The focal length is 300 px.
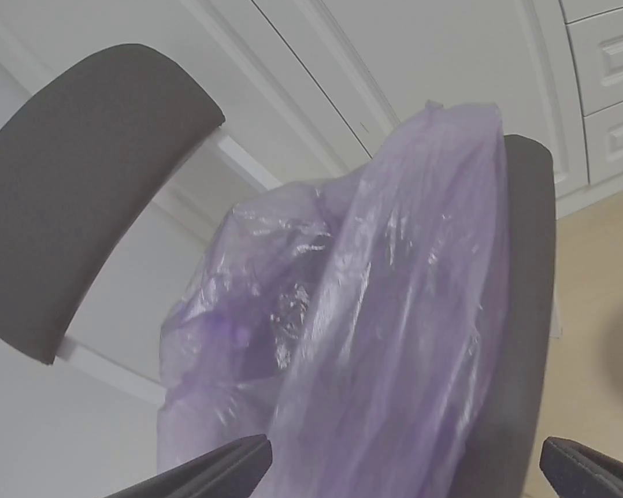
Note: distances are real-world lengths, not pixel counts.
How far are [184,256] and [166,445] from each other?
65.1cm

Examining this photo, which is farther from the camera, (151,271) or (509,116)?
(151,271)

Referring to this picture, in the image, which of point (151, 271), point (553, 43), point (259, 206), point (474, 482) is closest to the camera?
point (474, 482)

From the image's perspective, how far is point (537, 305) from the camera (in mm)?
139

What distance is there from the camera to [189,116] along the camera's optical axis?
39.9 cm

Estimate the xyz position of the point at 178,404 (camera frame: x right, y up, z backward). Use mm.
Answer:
(-99, -102, -194)

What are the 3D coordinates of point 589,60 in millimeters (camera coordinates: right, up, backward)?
(432, 355, -327)

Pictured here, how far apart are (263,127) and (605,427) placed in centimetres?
77.5

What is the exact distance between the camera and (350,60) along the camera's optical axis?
424mm

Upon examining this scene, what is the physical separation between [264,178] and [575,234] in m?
0.673

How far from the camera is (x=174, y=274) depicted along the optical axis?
78.2cm

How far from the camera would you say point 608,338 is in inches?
13.78

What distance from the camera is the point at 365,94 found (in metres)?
0.456

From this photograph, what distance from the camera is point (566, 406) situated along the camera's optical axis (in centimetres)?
34.4

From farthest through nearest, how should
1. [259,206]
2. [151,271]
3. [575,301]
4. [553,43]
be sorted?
[151,271], [575,301], [553,43], [259,206]

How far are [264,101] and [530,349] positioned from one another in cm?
49.9

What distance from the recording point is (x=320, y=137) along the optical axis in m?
0.514

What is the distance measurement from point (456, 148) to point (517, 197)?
0.065m

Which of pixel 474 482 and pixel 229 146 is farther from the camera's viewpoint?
pixel 229 146

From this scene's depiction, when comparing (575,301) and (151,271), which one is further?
(151,271)

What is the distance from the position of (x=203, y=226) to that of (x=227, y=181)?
133 millimetres

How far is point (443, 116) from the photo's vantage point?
206 mm

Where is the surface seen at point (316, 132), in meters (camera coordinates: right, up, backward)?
(0.002, 0.197, -0.510)
